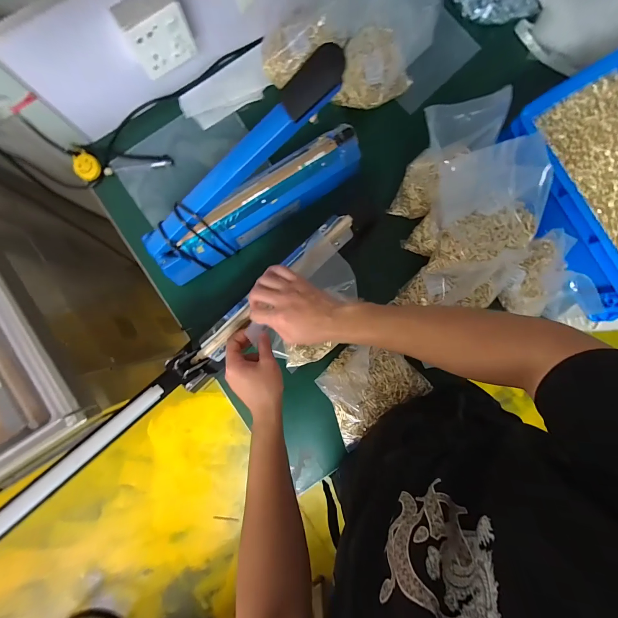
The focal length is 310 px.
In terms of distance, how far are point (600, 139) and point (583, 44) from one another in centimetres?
23.1

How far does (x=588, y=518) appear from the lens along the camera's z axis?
208 millimetres

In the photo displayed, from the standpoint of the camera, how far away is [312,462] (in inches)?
22.69

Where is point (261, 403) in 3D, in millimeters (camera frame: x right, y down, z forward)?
(-61, 122, 402)

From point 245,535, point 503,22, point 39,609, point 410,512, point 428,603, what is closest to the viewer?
point 428,603

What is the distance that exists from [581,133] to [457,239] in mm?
309

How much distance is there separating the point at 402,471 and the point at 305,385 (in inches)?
11.25

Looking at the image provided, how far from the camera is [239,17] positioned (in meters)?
0.540

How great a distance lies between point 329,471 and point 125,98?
0.760m

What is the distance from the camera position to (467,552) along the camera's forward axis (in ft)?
0.812

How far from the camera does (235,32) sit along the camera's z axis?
56.1cm

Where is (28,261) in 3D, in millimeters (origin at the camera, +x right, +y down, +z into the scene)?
(-467, -78, 518)

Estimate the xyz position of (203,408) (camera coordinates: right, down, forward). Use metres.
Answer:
(-0.453, 0.426, 1.342)

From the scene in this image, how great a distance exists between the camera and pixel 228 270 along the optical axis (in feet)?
1.929

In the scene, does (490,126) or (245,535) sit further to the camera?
(490,126)

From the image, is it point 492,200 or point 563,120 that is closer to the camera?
point 492,200

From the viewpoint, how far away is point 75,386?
47.3 cm

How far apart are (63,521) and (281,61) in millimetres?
1660

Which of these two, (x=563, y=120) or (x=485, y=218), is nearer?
(x=485, y=218)

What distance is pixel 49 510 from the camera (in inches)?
45.60

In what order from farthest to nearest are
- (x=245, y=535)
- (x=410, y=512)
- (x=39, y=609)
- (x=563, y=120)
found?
1. (x=39, y=609)
2. (x=563, y=120)
3. (x=245, y=535)
4. (x=410, y=512)

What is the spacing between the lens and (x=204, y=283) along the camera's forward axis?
58.0 cm

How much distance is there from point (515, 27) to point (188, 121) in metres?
0.657
